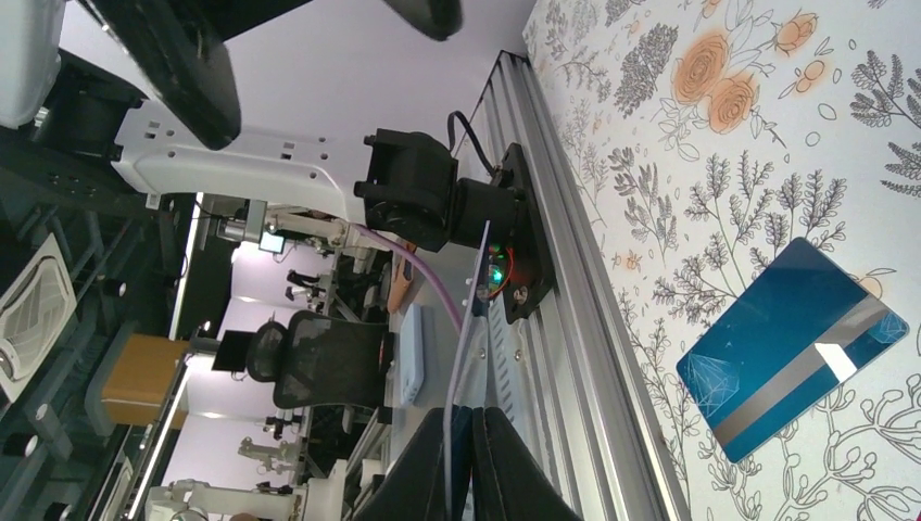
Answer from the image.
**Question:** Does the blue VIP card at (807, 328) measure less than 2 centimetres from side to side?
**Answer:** No

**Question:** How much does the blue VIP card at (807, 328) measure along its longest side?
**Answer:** It's 8.3 centimetres long.

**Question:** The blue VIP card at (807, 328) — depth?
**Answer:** The depth is 17.9 centimetres.

